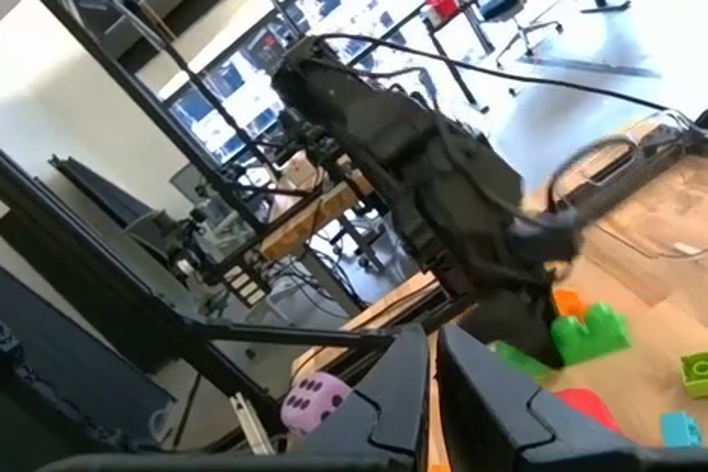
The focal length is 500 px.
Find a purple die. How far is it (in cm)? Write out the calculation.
Position in the image: (316, 401)
Endpoints: (287, 425), (336, 376)
Apparent size = sqrt((336 - 287)**2 + (425 - 376)**2) = 69 px
Actual size ~ 8.9 cm
Depth = focal length * actual size / apparent size = 500 * 8.9 / 69 = 64.5 cm
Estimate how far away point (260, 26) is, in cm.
409.7
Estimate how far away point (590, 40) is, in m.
4.088
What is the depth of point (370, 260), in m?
3.026
